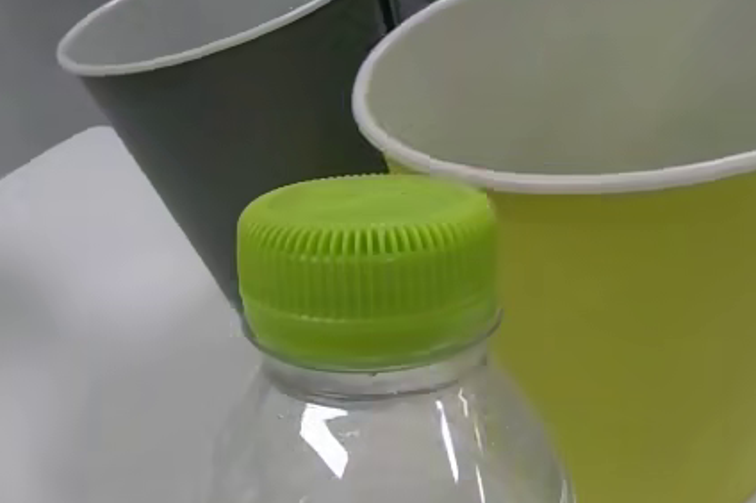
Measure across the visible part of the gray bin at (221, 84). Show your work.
True span ≈ 17.6 cm
Edges: (145, 171), (375, 6)
Span in pixels = √((375 - 145)² + (171 - 6)²) = 283 px
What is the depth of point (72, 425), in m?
0.54
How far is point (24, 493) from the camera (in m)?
0.49
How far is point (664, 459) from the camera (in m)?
0.31
